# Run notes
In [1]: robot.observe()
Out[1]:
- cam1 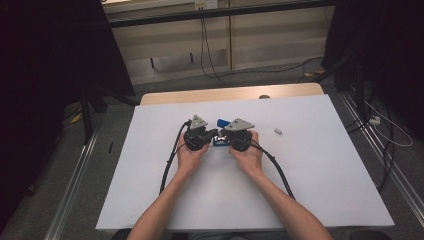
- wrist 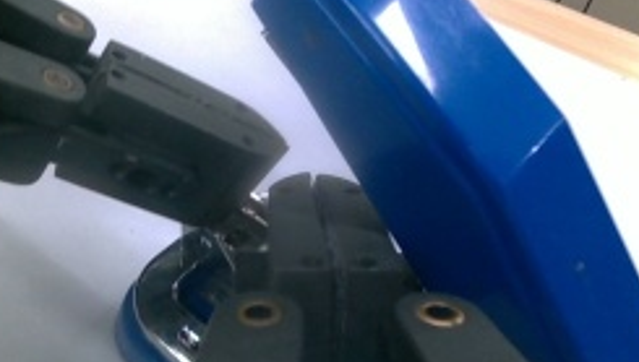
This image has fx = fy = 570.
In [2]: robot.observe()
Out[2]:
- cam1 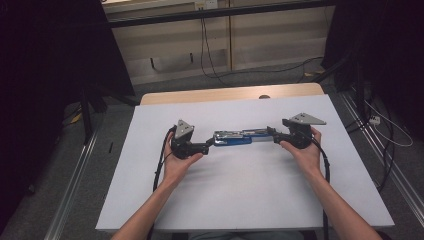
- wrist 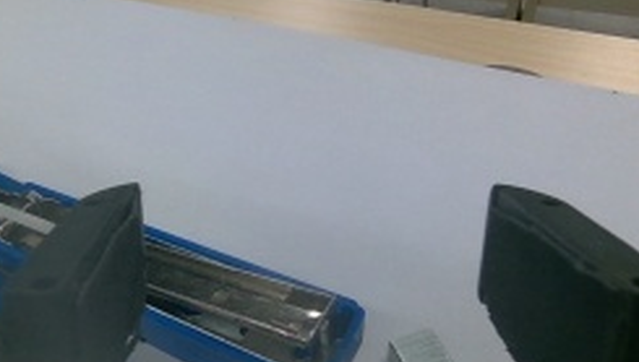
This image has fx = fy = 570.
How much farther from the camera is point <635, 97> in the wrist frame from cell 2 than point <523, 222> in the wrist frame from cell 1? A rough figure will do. 0.19 m
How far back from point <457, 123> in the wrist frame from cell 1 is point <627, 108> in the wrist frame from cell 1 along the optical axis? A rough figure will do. Around 0.17 m
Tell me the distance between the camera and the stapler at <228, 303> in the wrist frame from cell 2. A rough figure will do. Around 0.13 m
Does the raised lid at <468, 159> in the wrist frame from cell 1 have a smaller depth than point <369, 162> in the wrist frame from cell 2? Yep
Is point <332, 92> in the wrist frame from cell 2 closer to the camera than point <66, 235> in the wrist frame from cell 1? Nope
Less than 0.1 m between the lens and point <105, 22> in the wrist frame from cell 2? Nope
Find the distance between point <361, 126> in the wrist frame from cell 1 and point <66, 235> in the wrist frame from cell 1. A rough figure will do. Around 0.11 m
